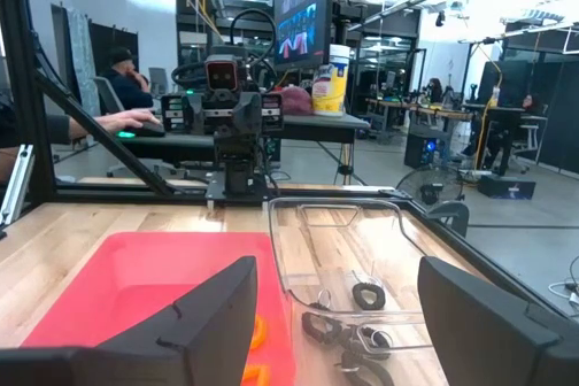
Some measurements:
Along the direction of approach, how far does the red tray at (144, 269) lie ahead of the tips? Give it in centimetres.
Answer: 29.3cm along the approach axis.
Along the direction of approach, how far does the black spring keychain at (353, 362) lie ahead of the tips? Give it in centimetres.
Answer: 18.8cm along the approach axis.
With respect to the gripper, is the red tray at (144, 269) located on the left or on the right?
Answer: Left!
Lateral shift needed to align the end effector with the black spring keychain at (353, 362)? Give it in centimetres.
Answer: About 3.6cm right, I think.
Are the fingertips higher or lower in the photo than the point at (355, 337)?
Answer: In the photo, the fingertips appear higher than the point at (355, 337).
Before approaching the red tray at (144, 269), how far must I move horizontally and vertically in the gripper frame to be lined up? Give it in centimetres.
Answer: Move 20.4cm left and 16.8cm down.
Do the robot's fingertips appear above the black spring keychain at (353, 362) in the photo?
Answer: Yes.
